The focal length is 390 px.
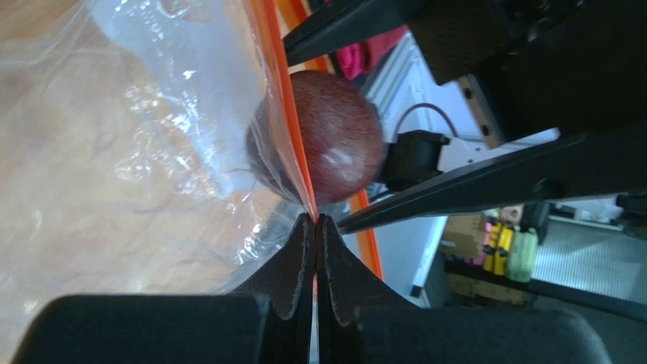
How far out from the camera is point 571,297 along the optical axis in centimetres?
341.7

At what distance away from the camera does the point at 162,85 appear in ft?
1.063

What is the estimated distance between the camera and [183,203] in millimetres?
360

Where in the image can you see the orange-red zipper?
[276, 52]

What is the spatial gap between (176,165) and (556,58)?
301 millimetres

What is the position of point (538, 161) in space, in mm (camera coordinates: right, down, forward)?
(71, -7, 130)

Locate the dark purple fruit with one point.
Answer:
[330, 137]

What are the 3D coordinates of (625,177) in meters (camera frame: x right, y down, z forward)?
(0.091, -0.001, 0.118)

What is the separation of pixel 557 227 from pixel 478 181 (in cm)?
427.8

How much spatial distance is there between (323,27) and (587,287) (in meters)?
4.214

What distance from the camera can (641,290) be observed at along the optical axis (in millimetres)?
3342

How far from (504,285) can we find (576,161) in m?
4.022

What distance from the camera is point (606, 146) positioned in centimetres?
11.8

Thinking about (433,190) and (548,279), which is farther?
(548,279)

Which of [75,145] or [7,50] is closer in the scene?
[7,50]

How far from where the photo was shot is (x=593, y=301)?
334.9cm

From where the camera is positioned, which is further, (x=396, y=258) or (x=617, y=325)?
(x=617, y=325)

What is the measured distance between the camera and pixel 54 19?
0.250m

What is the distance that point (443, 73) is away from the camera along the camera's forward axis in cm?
18.9
